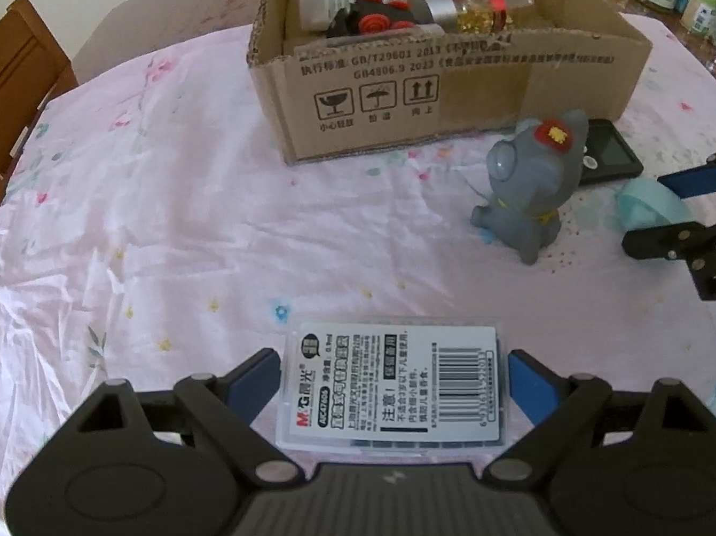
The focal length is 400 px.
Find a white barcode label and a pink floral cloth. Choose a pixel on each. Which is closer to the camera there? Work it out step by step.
White barcode label: pixel (391, 390), depth ≈ 13.3 cm
Pink floral cloth: pixel (158, 222), depth ≈ 21.5 cm
Comparison: 13.3 < 21.5
Answer: white barcode label
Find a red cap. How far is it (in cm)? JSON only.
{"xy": [554, 135], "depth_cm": 15.3}
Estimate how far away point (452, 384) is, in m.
0.134
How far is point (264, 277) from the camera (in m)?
0.200
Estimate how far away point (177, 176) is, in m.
0.233
